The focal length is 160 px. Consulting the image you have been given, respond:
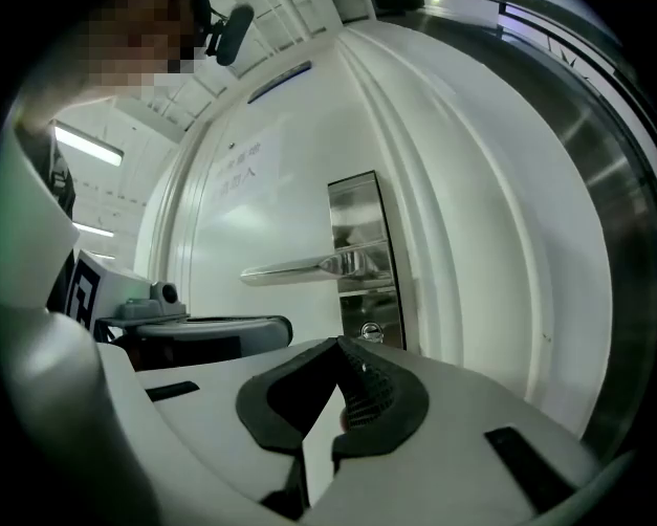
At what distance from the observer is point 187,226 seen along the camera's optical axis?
417mm

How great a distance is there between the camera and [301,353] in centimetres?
8.2

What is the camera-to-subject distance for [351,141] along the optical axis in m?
0.215

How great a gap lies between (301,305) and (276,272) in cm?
8.4

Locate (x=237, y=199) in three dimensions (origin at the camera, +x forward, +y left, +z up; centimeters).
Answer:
(30.9, 20.1, 13.9)

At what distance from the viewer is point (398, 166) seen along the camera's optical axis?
0.495 ft

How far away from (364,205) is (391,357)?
6.59 inches

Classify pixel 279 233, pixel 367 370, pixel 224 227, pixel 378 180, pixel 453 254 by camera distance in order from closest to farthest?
pixel 367 370 < pixel 453 254 < pixel 378 180 < pixel 279 233 < pixel 224 227

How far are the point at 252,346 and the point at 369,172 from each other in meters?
0.230

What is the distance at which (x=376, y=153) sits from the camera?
7.64 inches

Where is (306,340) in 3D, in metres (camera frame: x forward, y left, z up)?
(0.201, 0.030, -0.104)

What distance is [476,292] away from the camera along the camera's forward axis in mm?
101

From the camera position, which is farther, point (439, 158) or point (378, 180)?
point (378, 180)

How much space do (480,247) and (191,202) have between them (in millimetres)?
726

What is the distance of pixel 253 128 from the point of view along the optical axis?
35.3 cm

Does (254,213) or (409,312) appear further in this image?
(254,213)

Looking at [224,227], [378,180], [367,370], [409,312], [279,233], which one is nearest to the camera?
[367,370]

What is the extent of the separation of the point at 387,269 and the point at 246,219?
10.58 inches

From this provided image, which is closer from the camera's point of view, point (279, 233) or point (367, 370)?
point (367, 370)

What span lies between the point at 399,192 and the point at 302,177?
165 mm

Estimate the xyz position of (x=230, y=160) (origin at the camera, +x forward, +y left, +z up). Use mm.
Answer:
(363, 282, 290)

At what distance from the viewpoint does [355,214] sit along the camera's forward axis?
7.50 inches

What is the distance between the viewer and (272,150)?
0.289 meters
